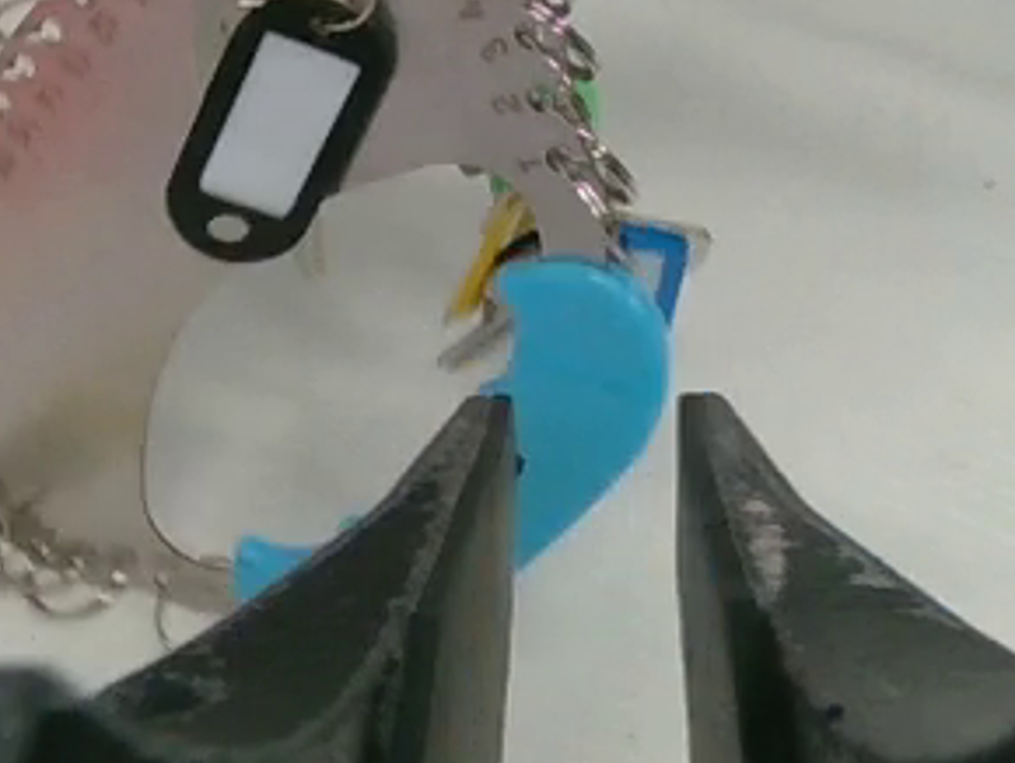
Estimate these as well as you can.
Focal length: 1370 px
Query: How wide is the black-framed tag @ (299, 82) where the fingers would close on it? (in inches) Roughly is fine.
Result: 1 in
